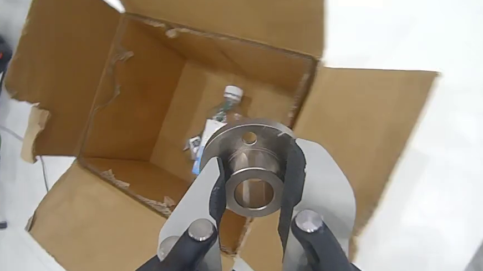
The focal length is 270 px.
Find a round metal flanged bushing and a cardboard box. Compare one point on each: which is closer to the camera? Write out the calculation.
Round metal flanged bushing: at (251, 149), depth: about 13.2 cm
Cardboard box: at (224, 0), depth: about 25.3 cm
Comparison: 13.2 < 25.3
Closer to the camera: round metal flanged bushing
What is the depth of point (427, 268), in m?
0.362
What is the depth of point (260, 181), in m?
0.133
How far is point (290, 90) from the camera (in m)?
0.411
